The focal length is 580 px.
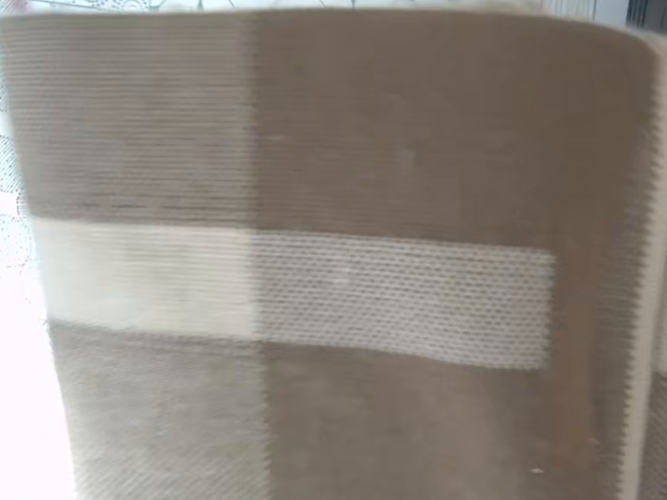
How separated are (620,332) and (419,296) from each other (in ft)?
0.177

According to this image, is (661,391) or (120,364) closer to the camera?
(661,391)

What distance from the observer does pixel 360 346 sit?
0.159 m

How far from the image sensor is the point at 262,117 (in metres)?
0.150

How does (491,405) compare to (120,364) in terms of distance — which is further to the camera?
(120,364)

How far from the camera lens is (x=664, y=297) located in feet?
0.457

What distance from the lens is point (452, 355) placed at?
0.500 ft

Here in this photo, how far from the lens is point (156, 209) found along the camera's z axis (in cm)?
16.4

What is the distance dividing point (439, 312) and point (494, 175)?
0.036 m

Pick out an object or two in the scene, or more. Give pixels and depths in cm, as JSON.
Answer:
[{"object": "scarf", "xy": [407, 290], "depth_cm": 15.1}]

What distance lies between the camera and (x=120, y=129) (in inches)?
6.38

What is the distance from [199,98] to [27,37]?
4.8 centimetres

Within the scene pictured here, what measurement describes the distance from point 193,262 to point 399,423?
0.071 meters

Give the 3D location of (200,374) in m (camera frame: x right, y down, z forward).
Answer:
(-0.037, 0.034, 0.175)

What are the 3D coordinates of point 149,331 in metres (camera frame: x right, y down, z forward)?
(-0.051, 0.022, 0.177)

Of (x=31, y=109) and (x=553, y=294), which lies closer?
(x=553, y=294)

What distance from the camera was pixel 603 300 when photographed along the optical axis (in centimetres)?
14.2

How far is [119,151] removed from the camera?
0.537 ft
